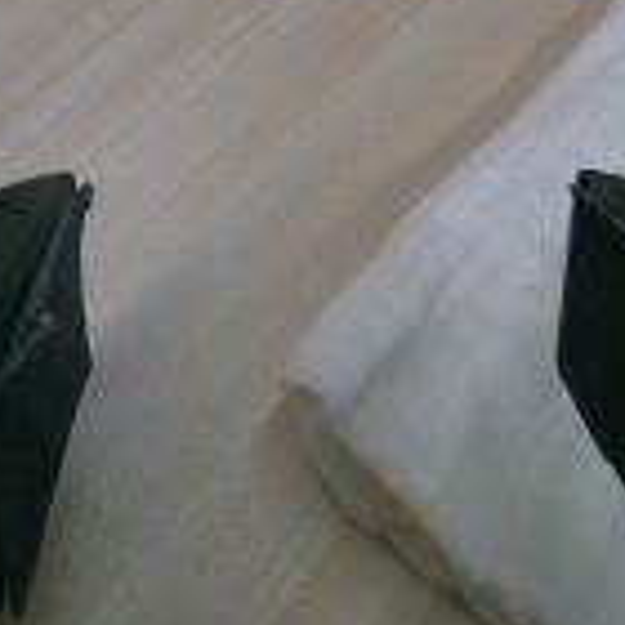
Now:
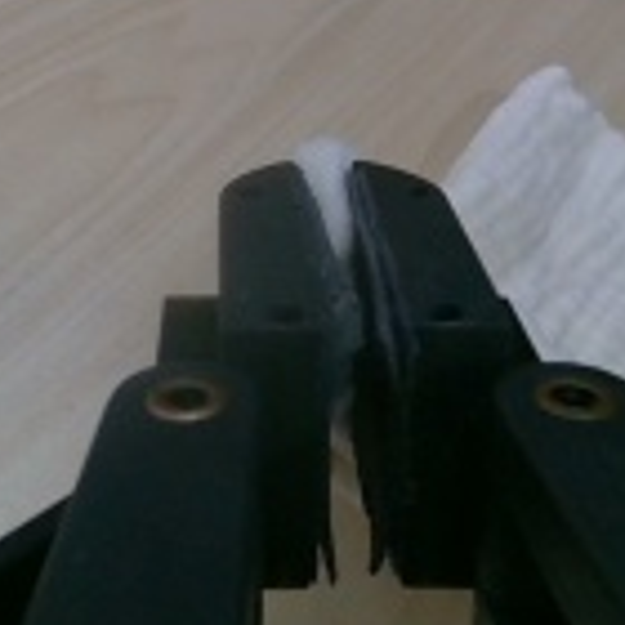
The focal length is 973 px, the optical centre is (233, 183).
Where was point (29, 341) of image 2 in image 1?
[86, 150]
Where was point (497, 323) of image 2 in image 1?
on the gripper
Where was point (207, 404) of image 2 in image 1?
on the gripper
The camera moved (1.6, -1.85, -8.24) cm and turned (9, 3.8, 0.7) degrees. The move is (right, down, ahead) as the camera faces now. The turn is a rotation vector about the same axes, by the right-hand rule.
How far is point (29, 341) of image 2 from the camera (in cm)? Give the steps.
Match in image 1: (86, 150)
Lens distortion: small
With the camera's turn undone = (86, 150) rotated by (-9, -3.8, -0.7) degrees = (18, 306)
Parallax in y = 306 - 341 = -35 px
Pixels from centre = 306 - 183 = 123 px
Depth = (focal length * move down - pixels from centre * move ahead) / parallax = (973 * (-1.85) - 123 * (-8.24)) / (-35) = (-1800.05 - (-1013.52)) / (-35) = -786.53 / (-35) = 22.5 cm
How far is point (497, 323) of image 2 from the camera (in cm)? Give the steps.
Match in image 1: it moves with the camera, so can't triangulate
Estimated depth ~ 7.9 cm
